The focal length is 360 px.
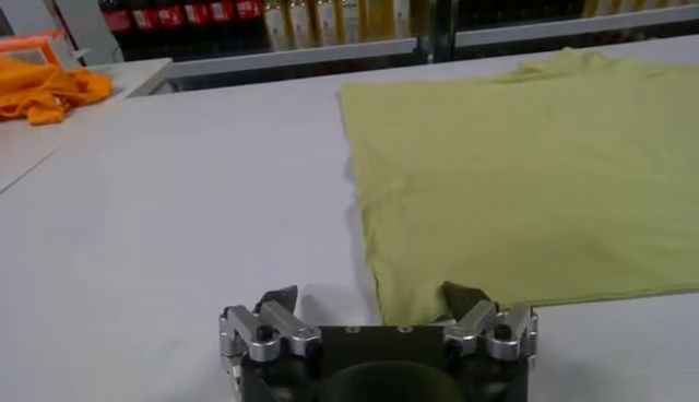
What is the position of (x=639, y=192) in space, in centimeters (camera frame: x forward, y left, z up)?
(29.2, -23.7, 1.1)

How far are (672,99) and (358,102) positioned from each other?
0.379 m

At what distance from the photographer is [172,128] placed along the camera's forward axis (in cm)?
47.4

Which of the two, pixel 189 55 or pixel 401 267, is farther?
pixel 189 55

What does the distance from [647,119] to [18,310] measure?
59.5 centimetres

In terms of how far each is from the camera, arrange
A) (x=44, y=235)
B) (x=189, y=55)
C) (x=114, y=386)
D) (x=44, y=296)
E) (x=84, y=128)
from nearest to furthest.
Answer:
(x=114, y=386) < (x=44, y=296) < (x=44, y=235) < (x=84, y=128) < (x=189, y=55)

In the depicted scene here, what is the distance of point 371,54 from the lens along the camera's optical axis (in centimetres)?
104.6

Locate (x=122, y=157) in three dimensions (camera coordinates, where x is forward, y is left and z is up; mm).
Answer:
(414, 263, 56)

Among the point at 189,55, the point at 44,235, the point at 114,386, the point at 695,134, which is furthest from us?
the point at 189,55

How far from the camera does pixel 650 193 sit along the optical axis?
291 millimetres

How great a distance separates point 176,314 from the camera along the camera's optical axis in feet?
0.748

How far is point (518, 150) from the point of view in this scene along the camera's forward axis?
14.10 inches

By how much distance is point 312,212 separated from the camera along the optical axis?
12.02 inches

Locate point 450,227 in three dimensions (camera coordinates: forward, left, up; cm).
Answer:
(27.2, -7.6, -1.6)

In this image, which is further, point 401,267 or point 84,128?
point 84,128

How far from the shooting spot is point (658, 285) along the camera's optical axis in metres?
0.221

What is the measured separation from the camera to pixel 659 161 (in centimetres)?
32.8

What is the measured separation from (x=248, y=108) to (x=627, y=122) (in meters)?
0.464

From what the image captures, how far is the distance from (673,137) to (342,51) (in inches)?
33.22

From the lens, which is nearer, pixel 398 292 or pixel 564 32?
pixel 398 292

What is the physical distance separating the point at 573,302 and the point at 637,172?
17.8 cm

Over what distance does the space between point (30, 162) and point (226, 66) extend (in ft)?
2.272

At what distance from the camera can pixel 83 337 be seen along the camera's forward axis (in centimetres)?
21.9
